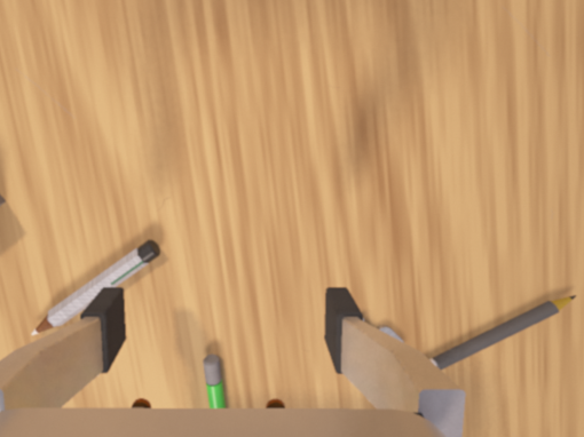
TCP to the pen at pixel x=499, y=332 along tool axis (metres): 0.05
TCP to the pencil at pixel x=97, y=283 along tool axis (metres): 0.04
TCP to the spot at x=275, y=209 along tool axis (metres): 0.05
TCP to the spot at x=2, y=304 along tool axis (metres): 0.05
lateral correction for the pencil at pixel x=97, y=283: left
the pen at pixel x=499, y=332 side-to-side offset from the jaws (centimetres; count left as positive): -16
